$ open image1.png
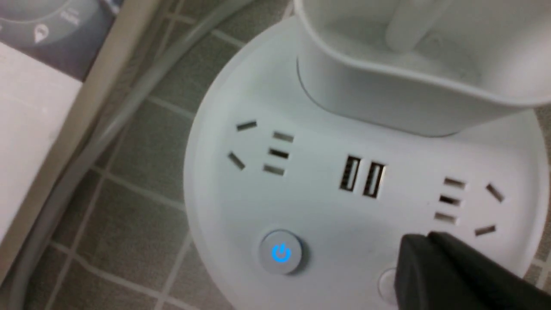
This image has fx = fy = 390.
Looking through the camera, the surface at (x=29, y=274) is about 17.0 cm away.
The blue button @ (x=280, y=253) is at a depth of 14.0 cm.
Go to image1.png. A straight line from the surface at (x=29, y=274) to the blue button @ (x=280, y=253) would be 11.4 cm long.
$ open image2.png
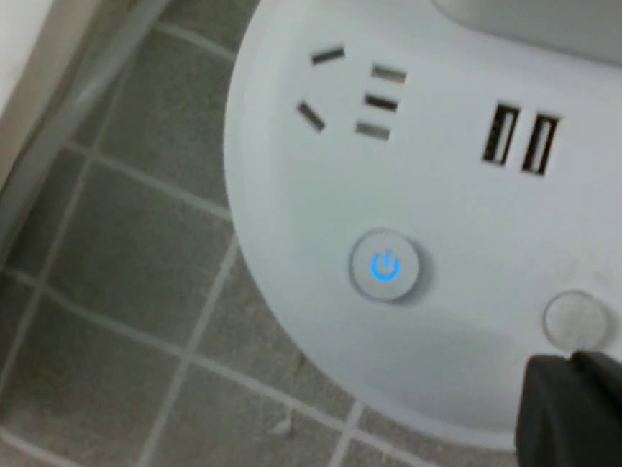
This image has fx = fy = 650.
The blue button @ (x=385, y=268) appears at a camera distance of 14.5 cm.
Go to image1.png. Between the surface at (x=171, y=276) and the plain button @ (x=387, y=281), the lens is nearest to the plain button @ (x=387, y=281).
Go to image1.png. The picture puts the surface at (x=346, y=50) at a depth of 14.5 cm.
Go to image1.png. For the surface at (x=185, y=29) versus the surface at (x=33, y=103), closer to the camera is the surface at (x=33, y=103).
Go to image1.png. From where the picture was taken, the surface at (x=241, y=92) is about 14.8 cm away.
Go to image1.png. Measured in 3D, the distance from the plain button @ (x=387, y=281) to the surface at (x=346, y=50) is 8.5 cm.
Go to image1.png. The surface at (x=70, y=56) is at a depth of 14.5 cm.
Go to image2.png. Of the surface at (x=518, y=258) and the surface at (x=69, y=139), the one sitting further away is the surface at (x=69, y=139).
